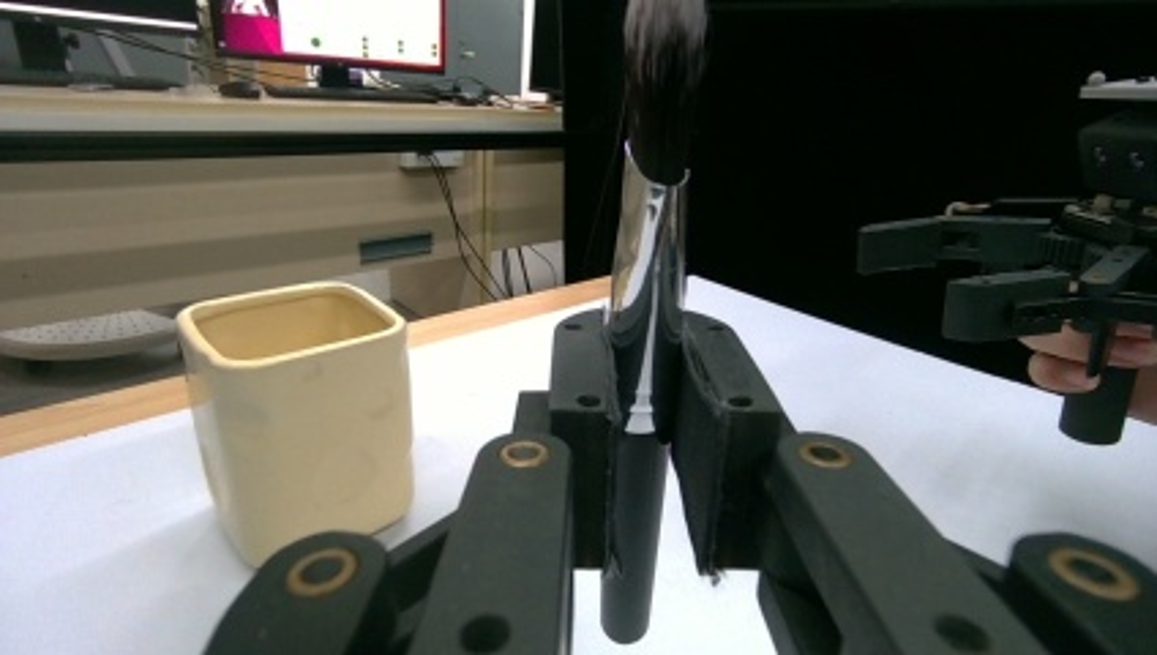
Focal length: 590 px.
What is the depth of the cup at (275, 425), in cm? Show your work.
Real span ≈ 9.1 cm
Endpoints: (199, 439), (411, 401)
Span in pixels = sqrt((411 - 199)^2 + (439 - 401)^2) = 215 px
Depth = focal length * real span / span in pixels = 590 * 9.1 / 215 = 25.0 cm
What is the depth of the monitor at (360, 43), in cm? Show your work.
Real span ≈ 60.2 cm
Endpoints: (216, 43), (443, 43)
Span in pixels = 443 - 216 = 227 px
Depth = focal length * real span / span in pixels = 590 * 60.2 / 227 = 156.5 cm
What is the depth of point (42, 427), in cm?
38.6
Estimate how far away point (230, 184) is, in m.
1.28
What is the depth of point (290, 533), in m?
0.25
